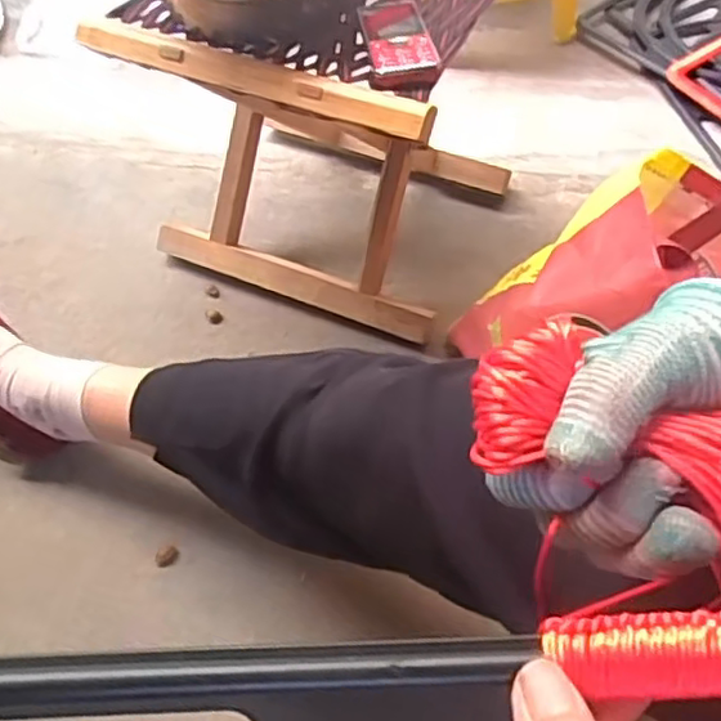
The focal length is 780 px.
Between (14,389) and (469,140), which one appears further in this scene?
(469,140)

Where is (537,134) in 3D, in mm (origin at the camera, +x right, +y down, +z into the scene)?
(263, -335, 1145)

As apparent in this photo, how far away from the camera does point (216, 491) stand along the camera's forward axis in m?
0.627

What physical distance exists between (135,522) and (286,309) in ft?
0.915

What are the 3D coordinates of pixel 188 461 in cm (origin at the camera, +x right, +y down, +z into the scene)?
(-13.7, 8.0, 63.3)

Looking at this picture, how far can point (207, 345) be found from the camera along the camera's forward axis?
88.7 centimetres

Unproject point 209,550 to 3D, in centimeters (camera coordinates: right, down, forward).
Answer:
(-14.3, 17.9, 75.3)

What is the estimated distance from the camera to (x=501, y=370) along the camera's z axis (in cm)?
26.7

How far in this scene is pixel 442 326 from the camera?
0.850 metres

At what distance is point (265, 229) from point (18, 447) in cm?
38.0

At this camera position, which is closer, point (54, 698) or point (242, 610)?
point (54, 698)

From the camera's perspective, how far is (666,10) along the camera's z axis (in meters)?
1.169

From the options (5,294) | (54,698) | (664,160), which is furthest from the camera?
(5,294)

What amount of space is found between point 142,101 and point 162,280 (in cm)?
32.3

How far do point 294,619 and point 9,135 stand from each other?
0.772 meters

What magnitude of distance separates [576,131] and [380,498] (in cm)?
82.2

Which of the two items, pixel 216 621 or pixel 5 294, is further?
pixel 5 294

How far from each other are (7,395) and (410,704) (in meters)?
0.602

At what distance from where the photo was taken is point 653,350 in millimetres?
259

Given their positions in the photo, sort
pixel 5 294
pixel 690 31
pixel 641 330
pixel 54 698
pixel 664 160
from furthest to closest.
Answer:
1. pixel 690 31
2. pixel 5 294
3. pixel 664 160
4. pixel 641 330
5. pixel 54 698

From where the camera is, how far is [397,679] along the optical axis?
0.224m

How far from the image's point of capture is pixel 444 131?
1.162 meters

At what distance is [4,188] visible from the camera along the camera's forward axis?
39.87 inches
